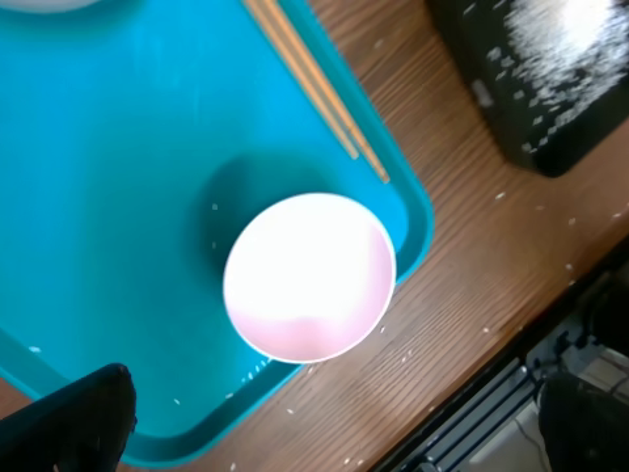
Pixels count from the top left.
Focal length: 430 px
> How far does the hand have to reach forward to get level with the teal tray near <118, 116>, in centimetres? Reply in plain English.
Along the gripper's pointing direction, the teal tray near <118, 116> lies ahead of the fingertips by 20.3 cm.
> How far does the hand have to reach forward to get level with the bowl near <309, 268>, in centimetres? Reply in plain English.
Along the gripper's pointing direction, the bowl near <309, 268> lies ahead of the fingertips by 19.7 cm.
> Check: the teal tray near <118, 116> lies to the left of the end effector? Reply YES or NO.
YES
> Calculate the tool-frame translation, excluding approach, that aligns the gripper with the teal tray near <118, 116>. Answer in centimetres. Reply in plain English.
To center the teal tray near <118, 116> on the tool axis, the gripper moves 14.0 cm to the left and 2.3 cm up.
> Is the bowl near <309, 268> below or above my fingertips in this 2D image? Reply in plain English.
The bowl near <309, 268> appears above the fingertips in the 2D image.
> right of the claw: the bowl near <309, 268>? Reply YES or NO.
NO
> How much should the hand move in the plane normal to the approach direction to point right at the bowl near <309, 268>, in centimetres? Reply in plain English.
The alignment correction needed for the bowl near <309, 268> in the gripper's own frame is 2.1 cm to the left and 8.4 cm down.
